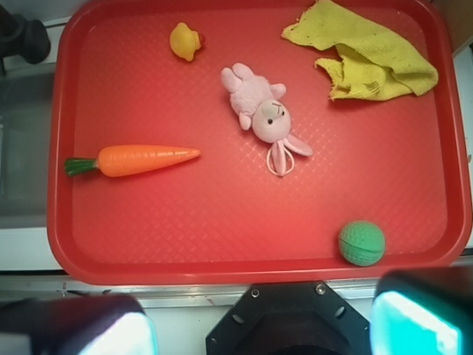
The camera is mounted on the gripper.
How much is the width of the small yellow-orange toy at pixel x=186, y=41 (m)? 0.030 m
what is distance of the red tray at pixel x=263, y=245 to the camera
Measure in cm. 27.9 cm
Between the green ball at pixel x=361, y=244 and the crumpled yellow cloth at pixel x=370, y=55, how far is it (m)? 0.184 m
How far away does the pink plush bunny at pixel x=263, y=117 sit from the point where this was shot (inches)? 10.3 in
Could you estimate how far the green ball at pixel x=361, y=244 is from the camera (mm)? 257 mm
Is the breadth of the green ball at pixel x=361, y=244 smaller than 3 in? yes
